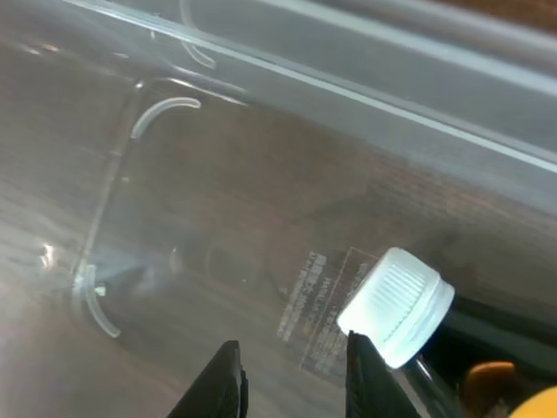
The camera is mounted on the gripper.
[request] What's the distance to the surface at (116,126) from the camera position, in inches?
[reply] approx. 6.7 in
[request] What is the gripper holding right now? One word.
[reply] Nothing
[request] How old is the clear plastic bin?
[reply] Can't tell from a photo.
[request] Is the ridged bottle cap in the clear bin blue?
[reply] No, it's white.
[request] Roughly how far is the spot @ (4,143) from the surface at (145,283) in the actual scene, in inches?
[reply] approx. 3.6 in
